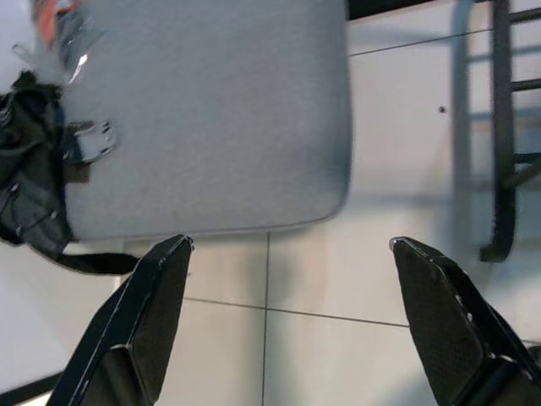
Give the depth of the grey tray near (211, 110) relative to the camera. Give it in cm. Close to 47.3 cm.
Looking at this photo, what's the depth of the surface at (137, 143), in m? 0.527 m.
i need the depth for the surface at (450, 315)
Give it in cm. I'd estimate 8.0 cm.
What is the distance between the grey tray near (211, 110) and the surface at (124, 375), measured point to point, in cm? The distance is about 43.8 cm.
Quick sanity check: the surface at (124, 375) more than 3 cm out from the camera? Yep.
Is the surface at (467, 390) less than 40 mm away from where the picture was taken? Nope.
